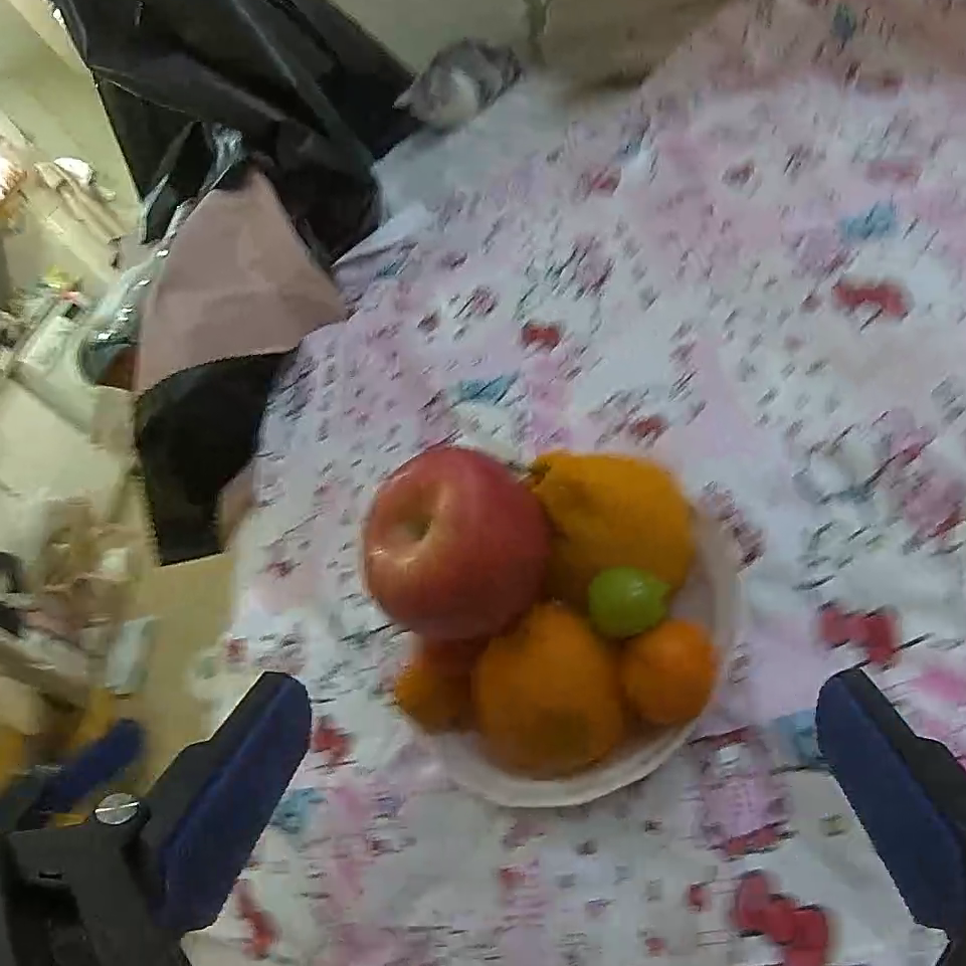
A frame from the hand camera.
**With the gripper opened to 3.2 centimeters, will the red apple at (455, 537) fit between the fingers? Yes or no?**
no

**Ignore everything else; how wide is the green fruit?**
3.4 centimeters

**In this picture, how far from the camera is the green fruit?**
26.2 centimeters

